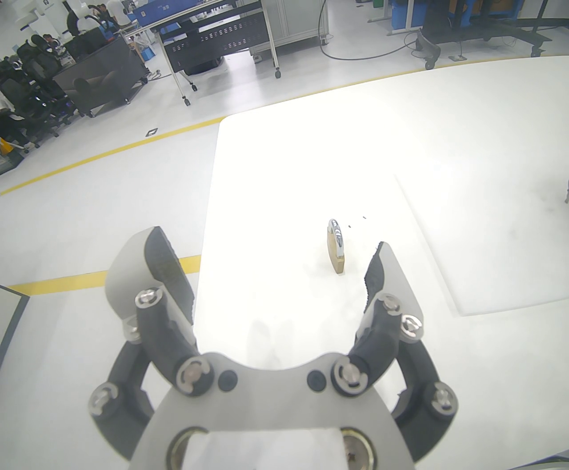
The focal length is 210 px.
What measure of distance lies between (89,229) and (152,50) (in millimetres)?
4539

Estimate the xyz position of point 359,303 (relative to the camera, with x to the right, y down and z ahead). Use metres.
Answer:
(0.088, 0.073, 0.223)

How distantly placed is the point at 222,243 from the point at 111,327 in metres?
1.263

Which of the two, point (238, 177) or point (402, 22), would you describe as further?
point (402, 22)

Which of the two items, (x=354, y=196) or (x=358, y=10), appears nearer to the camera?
(x=354, y=196)

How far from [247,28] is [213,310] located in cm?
271.6

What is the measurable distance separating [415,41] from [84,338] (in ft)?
12.163

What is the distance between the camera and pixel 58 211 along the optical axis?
1869 millimetres

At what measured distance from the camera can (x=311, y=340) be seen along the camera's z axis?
21.4 centimetres

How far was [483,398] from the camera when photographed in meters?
0.161

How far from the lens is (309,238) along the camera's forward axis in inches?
10.87

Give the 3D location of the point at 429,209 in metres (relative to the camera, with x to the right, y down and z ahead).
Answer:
(0.191, -0.031, 0.259)

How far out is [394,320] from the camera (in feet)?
0.250

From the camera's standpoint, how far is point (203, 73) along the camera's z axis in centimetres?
293.0

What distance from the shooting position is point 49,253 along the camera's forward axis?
1570 mm

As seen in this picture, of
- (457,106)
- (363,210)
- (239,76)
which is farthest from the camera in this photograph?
(239,76)

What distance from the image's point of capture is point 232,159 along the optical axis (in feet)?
1.318

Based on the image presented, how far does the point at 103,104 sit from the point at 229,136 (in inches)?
174.92

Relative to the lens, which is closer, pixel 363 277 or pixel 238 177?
pixel 363 277

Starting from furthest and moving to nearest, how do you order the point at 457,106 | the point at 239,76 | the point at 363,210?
1. the point at 239,76
2. the point at 457,106
3. the point at 363,210

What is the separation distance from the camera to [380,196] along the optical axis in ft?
0.939

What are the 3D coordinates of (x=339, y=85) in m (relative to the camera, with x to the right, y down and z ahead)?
(0.568, -1.337, 1.857)

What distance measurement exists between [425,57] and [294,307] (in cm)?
249.2
